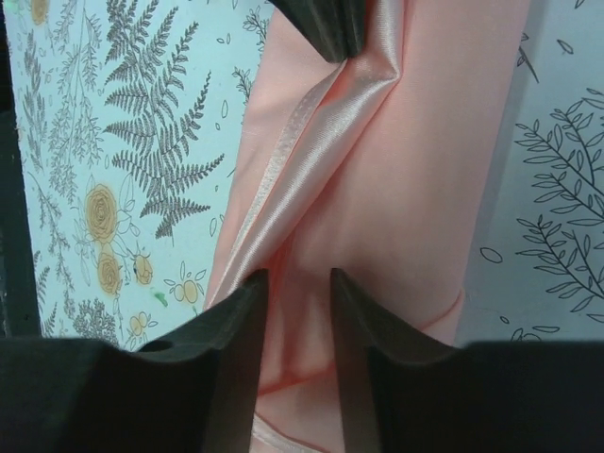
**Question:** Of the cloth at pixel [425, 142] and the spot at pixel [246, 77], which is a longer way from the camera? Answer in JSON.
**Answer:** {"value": "spot at pixel [246, 77]"}

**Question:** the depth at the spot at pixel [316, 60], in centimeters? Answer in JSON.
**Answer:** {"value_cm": 14.7}

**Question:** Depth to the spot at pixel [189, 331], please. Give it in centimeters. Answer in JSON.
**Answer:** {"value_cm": 8.4}

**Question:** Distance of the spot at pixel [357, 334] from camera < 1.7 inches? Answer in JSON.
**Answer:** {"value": false}

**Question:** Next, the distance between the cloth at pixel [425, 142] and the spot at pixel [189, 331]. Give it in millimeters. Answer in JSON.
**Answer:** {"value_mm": 98}

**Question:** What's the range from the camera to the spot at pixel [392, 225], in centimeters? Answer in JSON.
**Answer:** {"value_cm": 13.7}

